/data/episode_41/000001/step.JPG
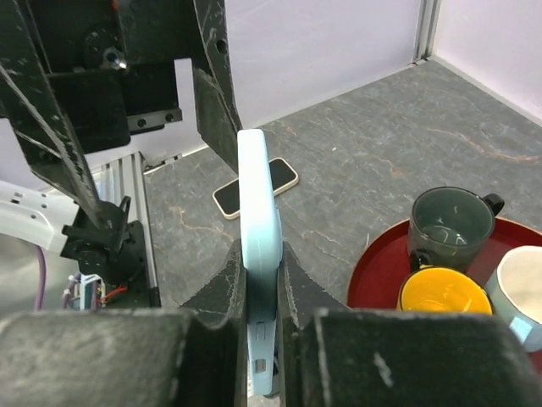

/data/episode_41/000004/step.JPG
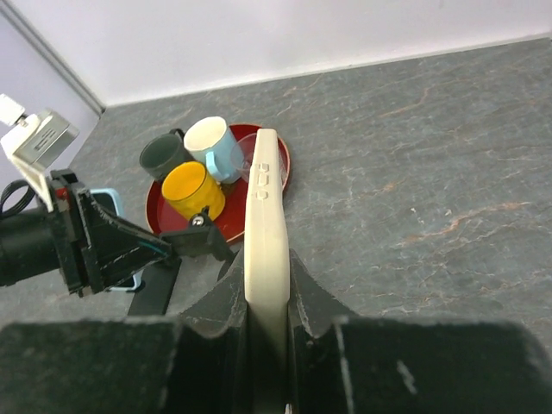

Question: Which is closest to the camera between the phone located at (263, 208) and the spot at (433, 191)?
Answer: the phone located at (263, 208)

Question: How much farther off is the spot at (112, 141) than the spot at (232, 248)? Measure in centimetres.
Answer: 33.9 centimetres

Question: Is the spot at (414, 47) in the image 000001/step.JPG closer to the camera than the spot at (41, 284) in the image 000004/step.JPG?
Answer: no

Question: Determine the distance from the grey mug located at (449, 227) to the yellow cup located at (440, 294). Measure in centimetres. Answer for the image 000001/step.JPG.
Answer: 11.1 centimetres

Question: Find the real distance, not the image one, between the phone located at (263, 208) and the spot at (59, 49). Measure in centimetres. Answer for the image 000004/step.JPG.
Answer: 109.7 centimetres

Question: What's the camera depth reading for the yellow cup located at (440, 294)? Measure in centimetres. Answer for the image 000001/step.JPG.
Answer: 37.7 centimetres

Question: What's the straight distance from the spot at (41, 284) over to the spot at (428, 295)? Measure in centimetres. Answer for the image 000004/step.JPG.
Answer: 71.7 centimetres

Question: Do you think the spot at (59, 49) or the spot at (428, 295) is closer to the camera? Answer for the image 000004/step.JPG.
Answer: the spot at (428, 295)

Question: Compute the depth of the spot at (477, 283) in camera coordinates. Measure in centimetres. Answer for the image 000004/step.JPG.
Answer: 41.8 centimetres

